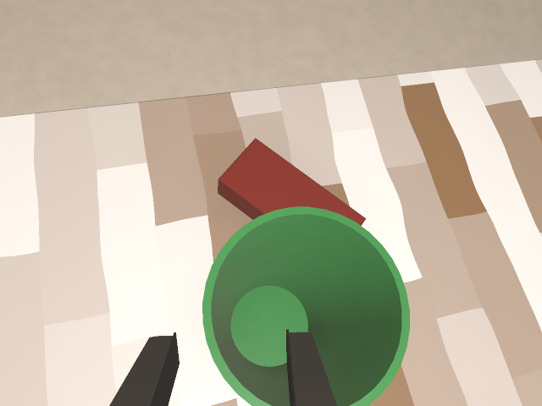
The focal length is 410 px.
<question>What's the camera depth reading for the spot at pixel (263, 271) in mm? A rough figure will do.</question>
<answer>220 mm</answer>
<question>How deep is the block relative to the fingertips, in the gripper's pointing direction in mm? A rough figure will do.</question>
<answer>151 mm</answer>
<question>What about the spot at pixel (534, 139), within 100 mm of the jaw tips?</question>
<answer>no</answer>
